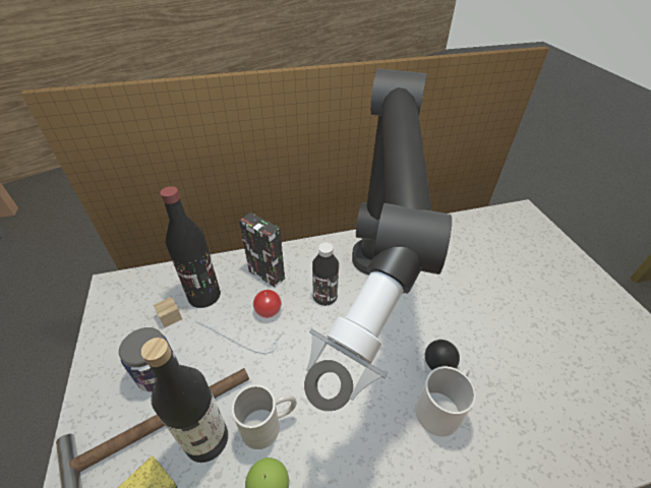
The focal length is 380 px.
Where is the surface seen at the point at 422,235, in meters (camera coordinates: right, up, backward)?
(0.125, 0.011, -0.486)

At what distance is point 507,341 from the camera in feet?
2.663

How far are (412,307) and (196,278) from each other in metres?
0.485

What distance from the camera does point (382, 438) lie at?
0.667 m

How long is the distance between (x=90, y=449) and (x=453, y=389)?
0.635 m

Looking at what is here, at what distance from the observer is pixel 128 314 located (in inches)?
33.54

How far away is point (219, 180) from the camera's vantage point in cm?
103.1

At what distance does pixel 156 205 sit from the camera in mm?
1033

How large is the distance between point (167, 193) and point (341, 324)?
416 mm

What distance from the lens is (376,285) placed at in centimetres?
48.7

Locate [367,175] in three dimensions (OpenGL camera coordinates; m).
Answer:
(0.129, 0.209, -1.152)

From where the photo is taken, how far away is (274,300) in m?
0.819

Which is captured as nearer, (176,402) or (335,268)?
(176,402)

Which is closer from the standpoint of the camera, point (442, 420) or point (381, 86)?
point (442, 420)

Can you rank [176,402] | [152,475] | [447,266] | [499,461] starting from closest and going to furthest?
[176,402], [152,475], [499,461], [447,266]

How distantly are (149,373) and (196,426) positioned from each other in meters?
0.186

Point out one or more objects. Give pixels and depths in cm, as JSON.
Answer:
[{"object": "bottle", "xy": [324, 276], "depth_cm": 80.2}, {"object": "mug", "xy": [257, 411], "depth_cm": 69.6}, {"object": "block", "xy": [168, 311], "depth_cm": 80.9}]

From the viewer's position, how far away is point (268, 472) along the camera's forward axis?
57.2 centimetres
